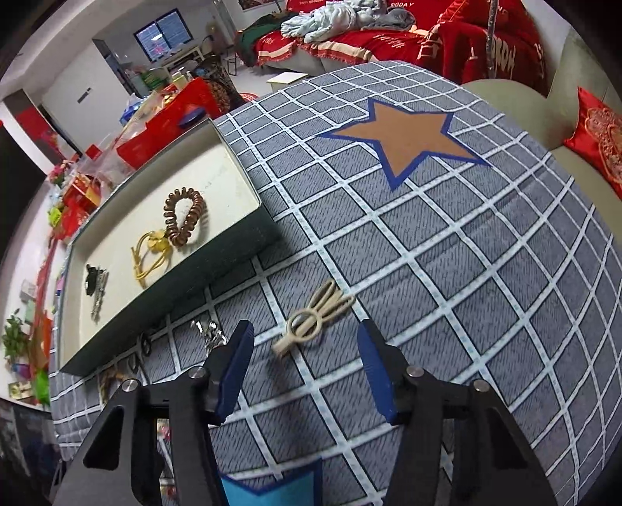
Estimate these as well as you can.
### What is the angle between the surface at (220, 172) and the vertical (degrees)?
89 degrees.

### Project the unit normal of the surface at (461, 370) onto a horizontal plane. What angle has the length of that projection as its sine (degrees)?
0 degrees.

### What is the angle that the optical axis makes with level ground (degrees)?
58 degrees.

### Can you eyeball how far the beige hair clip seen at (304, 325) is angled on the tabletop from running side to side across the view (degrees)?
45 degrees.

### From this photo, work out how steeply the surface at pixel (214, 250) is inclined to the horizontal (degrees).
90 degrees.

